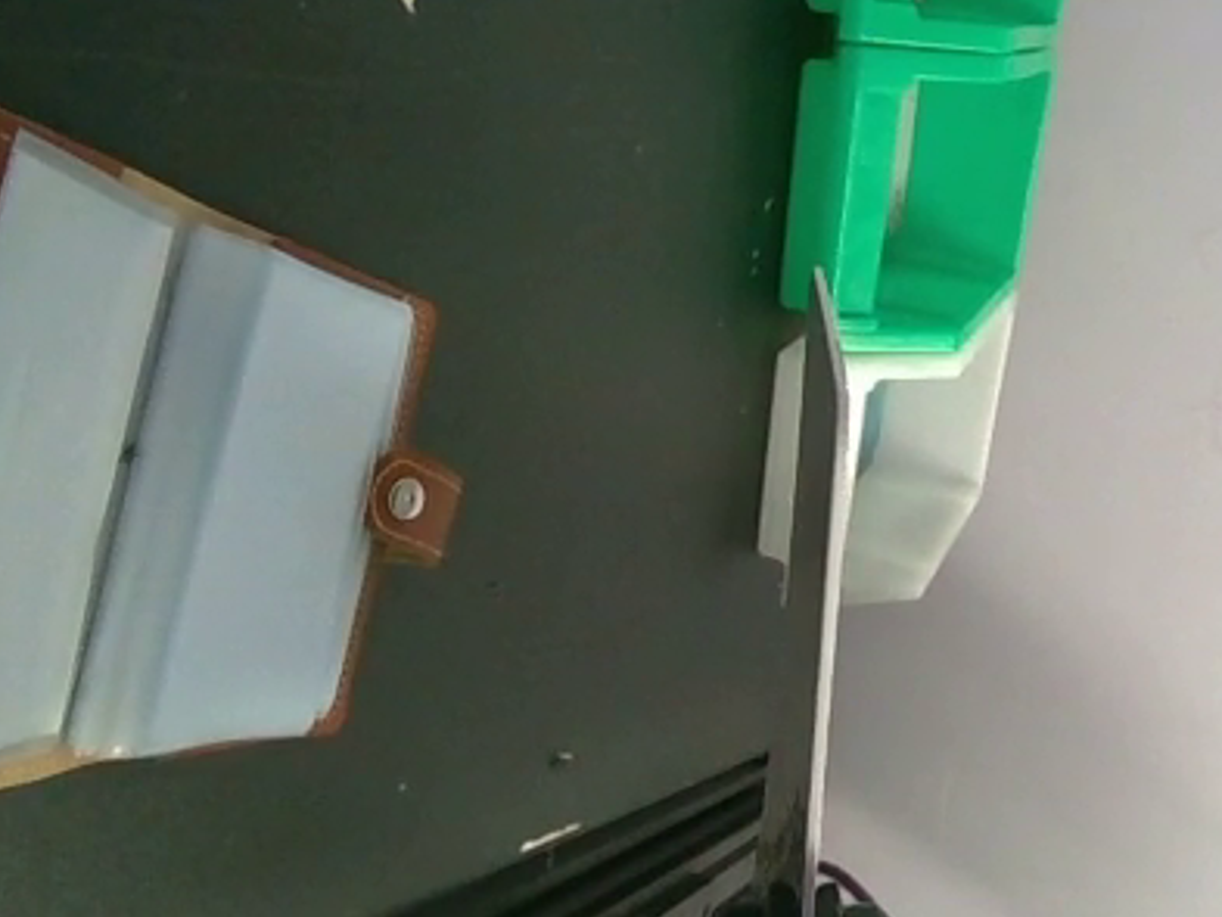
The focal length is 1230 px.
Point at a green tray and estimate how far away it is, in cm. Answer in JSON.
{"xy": [937, 259], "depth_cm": 63.0}
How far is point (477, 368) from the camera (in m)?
0.317
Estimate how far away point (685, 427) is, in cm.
46.2
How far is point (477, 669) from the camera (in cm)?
35.4
